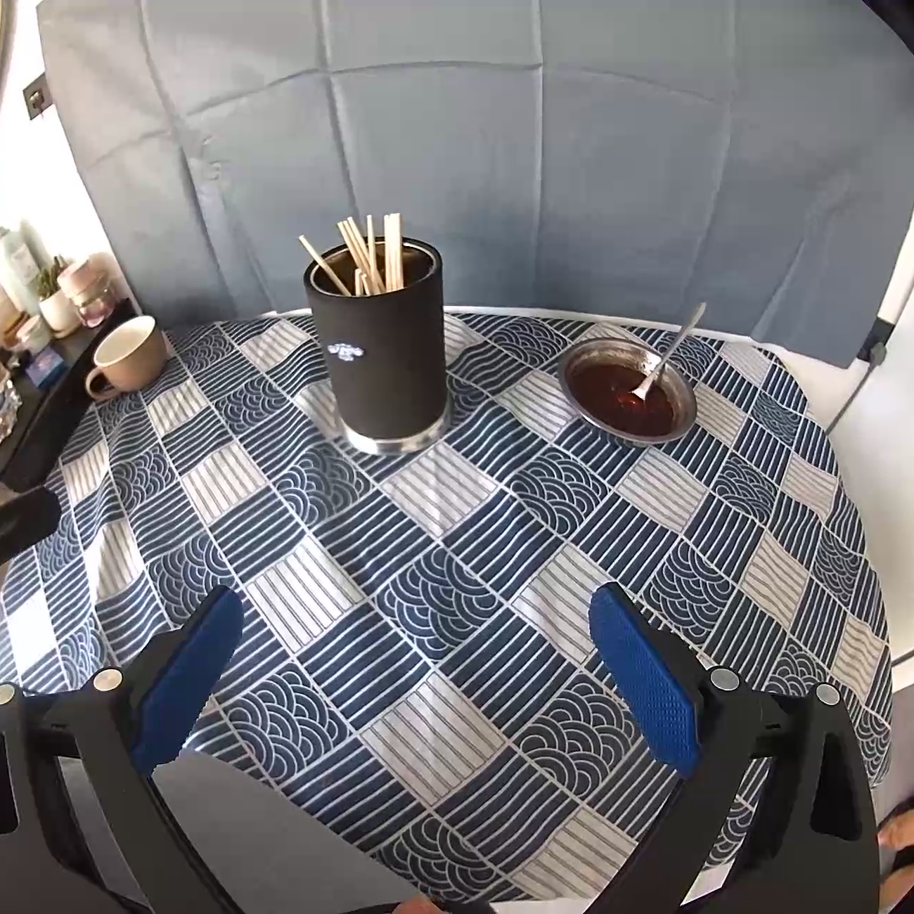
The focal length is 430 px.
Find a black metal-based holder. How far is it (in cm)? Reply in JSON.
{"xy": [382, 344], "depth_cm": 31.1}
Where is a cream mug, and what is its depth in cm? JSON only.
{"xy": [131, 356], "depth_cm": 44.7}
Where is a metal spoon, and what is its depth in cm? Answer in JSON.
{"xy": [640, 391], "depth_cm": 40.0}
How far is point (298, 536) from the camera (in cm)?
35.6
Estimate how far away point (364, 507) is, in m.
0.37
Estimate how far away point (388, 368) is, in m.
0.33
